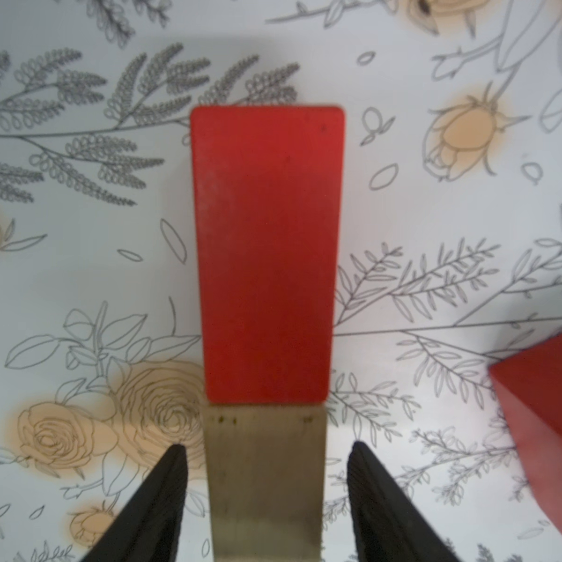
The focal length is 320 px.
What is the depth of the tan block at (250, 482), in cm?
7.8
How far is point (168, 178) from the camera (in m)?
0.087
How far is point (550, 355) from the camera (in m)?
0.092
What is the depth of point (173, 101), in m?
0.082
